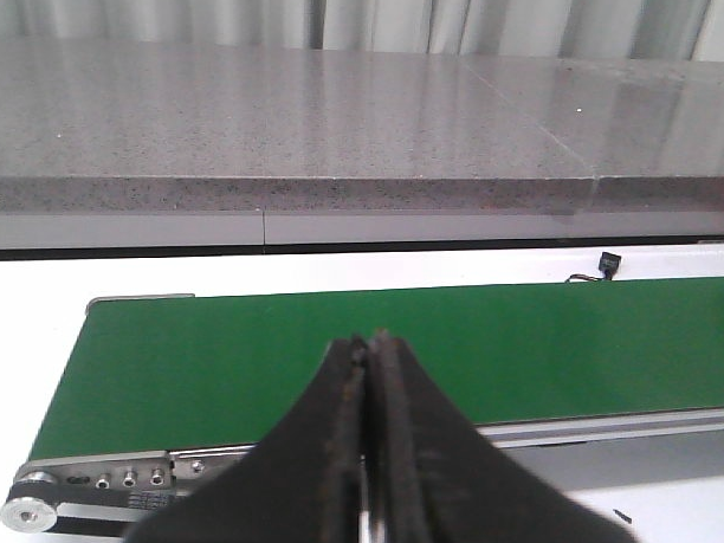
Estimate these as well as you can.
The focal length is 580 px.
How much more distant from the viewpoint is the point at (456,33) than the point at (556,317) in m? 0.699 meters
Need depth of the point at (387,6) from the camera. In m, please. 1.121 meters
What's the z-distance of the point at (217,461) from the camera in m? 0.343 meters
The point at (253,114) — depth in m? 0.778 meters
